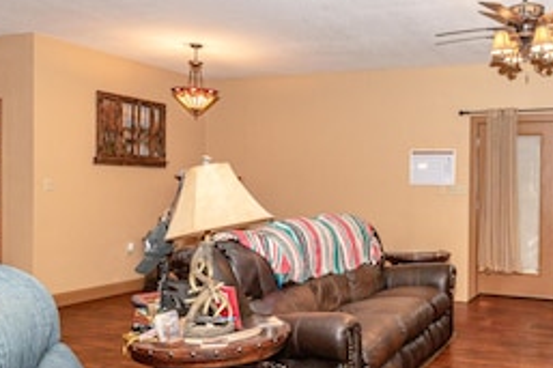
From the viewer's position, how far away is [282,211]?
27.0 feet

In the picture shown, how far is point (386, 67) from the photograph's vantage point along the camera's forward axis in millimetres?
7503

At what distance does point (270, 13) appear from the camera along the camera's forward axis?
5.47m

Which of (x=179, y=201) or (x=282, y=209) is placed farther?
(x=282, y=209)

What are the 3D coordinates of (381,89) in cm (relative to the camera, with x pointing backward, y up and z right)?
(-761, 108, 125)

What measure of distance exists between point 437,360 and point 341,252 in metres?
1.06

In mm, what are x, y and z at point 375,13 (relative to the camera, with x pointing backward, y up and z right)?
(-5310, 1346, 817)

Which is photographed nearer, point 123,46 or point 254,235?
point 254,235

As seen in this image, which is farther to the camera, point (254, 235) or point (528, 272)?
point (528, 272)

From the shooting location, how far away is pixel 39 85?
6.61 m

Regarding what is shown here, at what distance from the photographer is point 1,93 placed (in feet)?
22.1

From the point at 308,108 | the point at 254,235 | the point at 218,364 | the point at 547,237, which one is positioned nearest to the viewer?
the point at 218,364

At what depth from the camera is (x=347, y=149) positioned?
7806 mm

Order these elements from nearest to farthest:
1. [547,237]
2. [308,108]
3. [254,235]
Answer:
[254,235]
[547,237]
[308,108]

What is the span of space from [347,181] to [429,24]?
265cm

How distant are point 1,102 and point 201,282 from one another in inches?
181

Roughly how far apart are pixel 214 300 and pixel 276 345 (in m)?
0.35

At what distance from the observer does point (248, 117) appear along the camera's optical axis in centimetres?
849

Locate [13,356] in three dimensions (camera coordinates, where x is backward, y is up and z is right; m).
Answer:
(-1.56, -0.39, -0.58)

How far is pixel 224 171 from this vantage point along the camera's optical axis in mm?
2672

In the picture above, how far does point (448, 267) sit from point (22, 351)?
3783mm

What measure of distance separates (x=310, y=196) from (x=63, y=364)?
20.6 ft

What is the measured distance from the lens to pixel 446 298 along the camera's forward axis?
4753 mm
